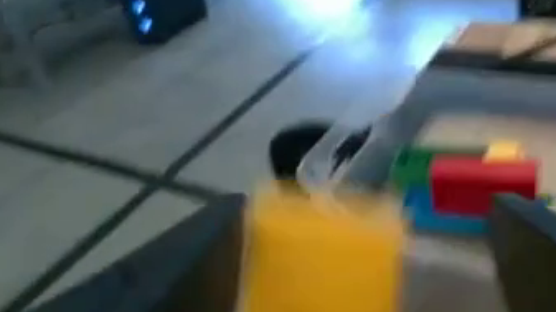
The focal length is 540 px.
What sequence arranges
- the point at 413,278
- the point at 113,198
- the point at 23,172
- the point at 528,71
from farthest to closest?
the point at 23,172, the point at 113,198, the point at 528,71, the point at 413,278

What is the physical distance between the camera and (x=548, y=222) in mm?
87

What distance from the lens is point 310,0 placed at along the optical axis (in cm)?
342.7

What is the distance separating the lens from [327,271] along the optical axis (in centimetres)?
10.7

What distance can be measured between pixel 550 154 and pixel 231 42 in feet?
9.638

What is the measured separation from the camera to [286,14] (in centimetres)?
333.9

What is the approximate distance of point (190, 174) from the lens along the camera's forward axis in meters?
2.113

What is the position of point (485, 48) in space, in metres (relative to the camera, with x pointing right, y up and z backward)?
(0.214, 0.110, -0.527)

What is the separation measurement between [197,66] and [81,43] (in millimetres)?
1207

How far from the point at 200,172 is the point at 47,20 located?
207.0cm

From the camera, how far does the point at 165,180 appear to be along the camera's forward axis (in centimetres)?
212.6

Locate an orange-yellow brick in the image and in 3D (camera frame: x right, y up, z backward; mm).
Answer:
[315,294], at (8, -28, -108)

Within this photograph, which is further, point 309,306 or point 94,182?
point 94,182

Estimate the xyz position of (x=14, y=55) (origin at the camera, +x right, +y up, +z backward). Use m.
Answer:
(-1.519, 0.587, -3.199)

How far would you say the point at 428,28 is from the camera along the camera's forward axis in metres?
2.645

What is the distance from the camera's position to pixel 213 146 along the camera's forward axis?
224.9 cm

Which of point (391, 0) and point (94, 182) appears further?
point (391, 0)

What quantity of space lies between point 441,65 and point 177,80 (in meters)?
2.547
